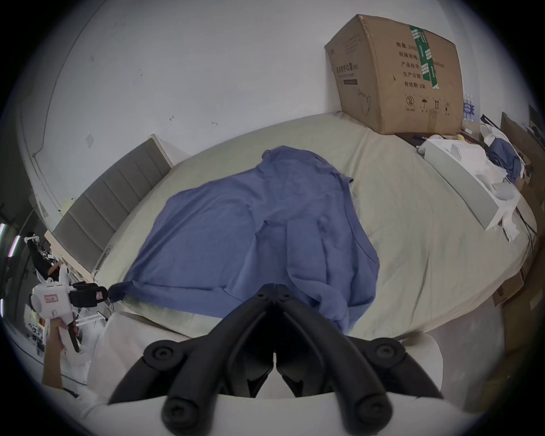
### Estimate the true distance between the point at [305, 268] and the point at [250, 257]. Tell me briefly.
roughly 9.3 centimetres

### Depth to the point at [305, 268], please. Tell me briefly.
Approximately 20.7 centimetres.

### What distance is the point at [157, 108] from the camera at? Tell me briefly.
About 91.3 centimetres.

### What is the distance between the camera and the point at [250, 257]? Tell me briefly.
25.4 centimetres, roughly.

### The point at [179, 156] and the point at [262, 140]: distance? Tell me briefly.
95.0 centimetres or so.

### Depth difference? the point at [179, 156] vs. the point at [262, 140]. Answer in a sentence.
The point at [179, 156] sits 48.6 centimetres further back.

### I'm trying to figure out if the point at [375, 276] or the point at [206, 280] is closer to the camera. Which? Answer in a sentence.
The point at [375, 276] sits closer.

